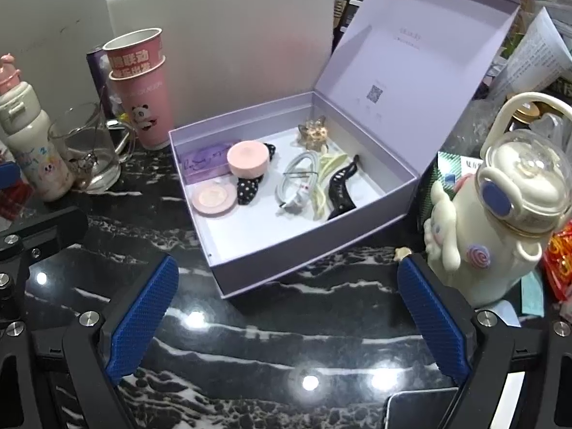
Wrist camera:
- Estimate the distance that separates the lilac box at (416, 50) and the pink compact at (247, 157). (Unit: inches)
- 9 inches.
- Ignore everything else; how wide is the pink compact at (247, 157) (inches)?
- 2 inches.
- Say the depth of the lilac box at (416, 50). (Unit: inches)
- 12 inches.
